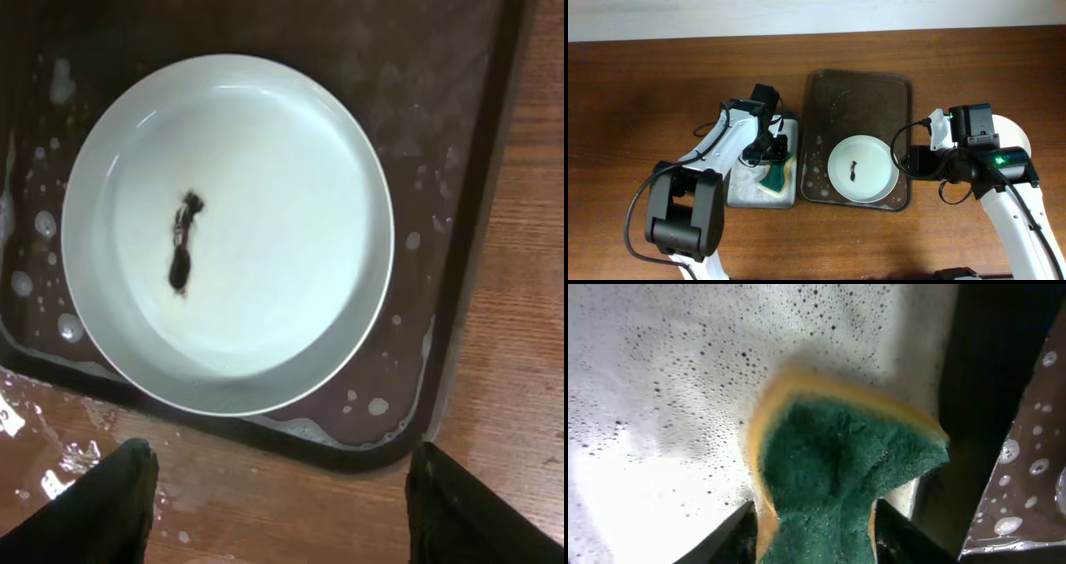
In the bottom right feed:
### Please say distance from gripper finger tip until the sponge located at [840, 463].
Around 2.3 cm to the sponge located at [840, 463].

